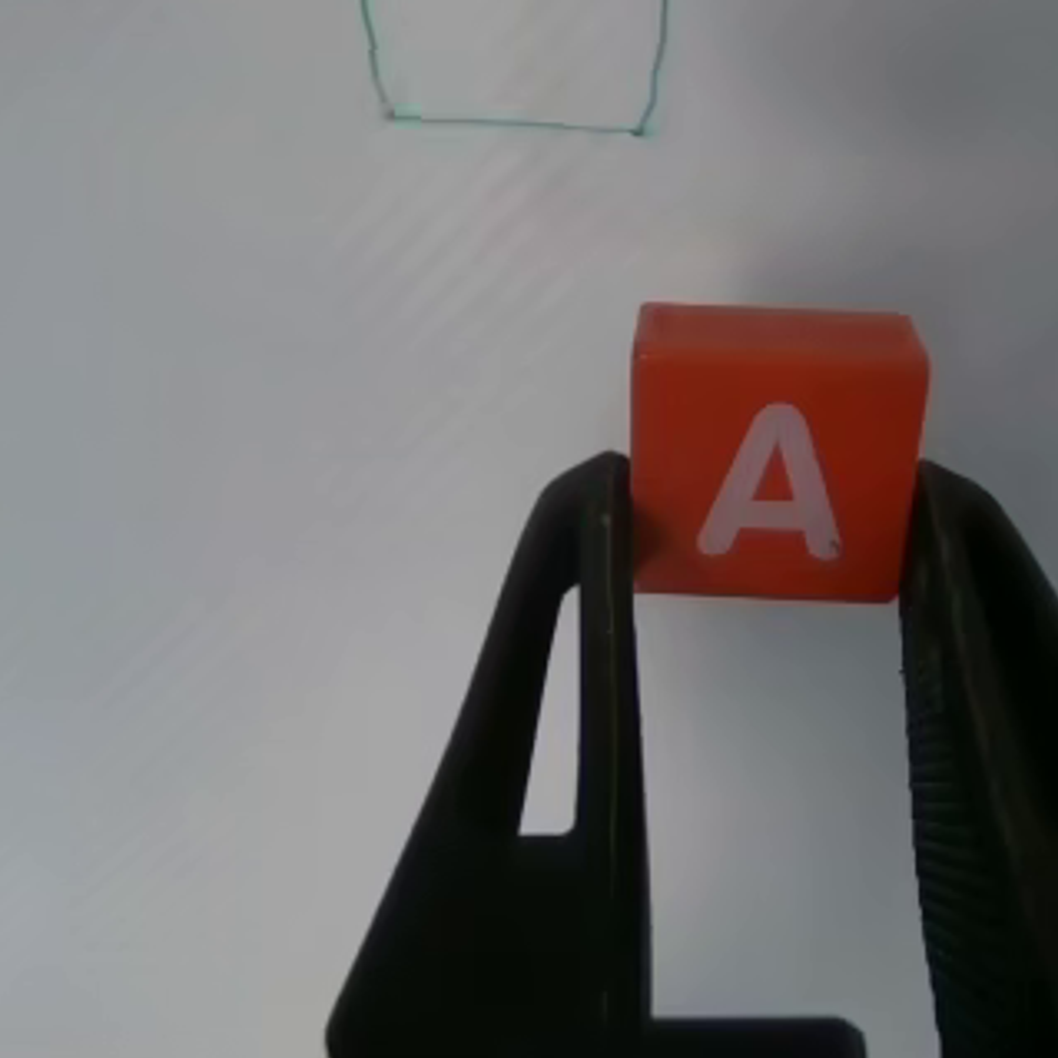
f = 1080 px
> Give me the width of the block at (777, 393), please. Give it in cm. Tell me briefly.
The block at (777, 393) is approximately 3.0 cm in width.
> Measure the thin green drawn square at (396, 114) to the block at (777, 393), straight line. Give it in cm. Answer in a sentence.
Measured point to point, the thin green drawn square at (396, 114) and the block at (777, 393) are 8.8 cm apart.
